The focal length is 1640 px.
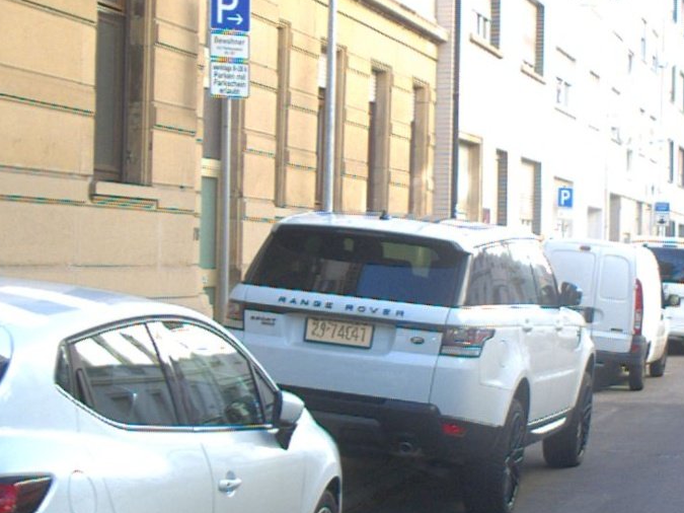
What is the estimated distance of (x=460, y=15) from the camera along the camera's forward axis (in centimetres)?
2674

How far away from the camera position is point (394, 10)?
76.3ft

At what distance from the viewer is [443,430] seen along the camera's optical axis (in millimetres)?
9905

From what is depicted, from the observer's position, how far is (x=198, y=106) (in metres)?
15.0

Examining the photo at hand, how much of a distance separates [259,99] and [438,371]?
8.00 metres

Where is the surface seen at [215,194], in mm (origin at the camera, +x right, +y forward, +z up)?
(-1302, 16843, 614)

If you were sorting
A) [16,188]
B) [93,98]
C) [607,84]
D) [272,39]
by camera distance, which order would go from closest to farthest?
[16,188] < [93,98] < [272,39] < [607,84]

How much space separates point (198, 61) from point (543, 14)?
20.5 m

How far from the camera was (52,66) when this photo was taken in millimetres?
12224

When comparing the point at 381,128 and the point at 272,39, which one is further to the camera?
the point at 381,128

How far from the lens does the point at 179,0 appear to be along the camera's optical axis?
570 inches

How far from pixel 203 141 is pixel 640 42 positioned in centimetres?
3901

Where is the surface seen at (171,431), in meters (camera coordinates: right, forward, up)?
(-0.59, 5.69, -0.58)

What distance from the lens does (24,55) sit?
38.8ft

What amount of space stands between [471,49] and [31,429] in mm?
23302

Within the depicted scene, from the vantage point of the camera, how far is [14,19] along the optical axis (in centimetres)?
1166

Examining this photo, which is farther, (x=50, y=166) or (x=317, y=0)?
(x=317, y=0)

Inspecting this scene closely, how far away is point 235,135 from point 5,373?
40.1ft

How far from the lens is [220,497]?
5.99 meters

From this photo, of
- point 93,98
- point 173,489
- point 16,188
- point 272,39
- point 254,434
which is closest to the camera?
point 173,489

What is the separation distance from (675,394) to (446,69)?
824 centimetres

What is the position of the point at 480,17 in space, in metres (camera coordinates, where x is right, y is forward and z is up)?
(2.48, 29.48, 4.09)

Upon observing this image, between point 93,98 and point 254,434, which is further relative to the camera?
point 93,98
